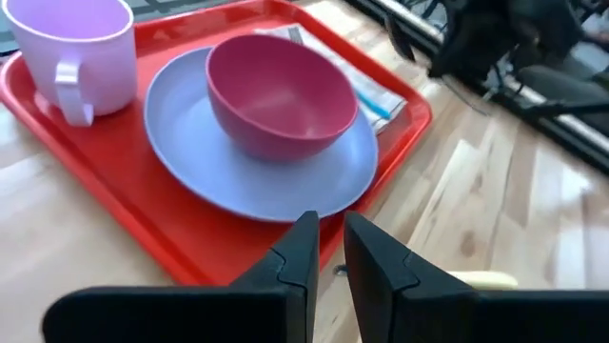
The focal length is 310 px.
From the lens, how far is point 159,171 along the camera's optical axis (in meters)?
0.292

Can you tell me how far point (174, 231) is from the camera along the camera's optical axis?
0.864 ft

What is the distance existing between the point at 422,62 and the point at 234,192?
1.737ft

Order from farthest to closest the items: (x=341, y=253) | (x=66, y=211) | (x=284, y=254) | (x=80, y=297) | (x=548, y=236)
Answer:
(x=548, y=236), (x=341, y=253), (x=66, y=211), (x=284, y=254), (x=80, y=297)

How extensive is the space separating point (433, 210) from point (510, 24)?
0.703ft

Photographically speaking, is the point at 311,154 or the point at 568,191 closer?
the point at 311,154

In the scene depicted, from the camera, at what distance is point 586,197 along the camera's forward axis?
1.730ft

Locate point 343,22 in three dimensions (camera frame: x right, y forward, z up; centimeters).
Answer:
(7.6, 63.6, 31.4)

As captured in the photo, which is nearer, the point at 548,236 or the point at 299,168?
the point at 299,168

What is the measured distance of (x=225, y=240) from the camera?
272mm

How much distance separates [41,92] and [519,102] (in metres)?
0.765

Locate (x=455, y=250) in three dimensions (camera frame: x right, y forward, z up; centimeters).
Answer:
(17.3, 35.7, -8.8)

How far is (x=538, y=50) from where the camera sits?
27.6 centimetres

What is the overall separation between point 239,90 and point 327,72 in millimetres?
99

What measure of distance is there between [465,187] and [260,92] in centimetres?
31.1

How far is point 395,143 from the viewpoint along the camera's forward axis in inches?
17.08

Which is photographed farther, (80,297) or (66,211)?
(66,211)

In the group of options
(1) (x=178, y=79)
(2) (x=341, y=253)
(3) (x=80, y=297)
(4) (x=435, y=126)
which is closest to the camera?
(3) (x=80, y=297)

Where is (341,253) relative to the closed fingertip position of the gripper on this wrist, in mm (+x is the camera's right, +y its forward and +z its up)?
(24, 195, -60)

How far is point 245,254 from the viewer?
27.0 cm

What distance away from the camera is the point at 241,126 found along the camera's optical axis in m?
0.259

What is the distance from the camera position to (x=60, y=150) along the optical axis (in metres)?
0.255

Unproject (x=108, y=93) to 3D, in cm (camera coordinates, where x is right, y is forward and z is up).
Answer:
(-18.2, 28.1, 7.4)

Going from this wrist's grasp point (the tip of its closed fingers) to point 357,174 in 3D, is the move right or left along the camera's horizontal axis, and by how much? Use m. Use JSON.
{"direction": "right", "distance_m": 0.046}

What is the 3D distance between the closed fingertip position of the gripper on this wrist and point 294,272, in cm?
4.7

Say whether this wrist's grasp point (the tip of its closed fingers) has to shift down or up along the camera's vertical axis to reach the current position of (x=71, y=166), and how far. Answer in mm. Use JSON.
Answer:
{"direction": "up", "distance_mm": 26}

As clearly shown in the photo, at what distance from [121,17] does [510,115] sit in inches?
27.03
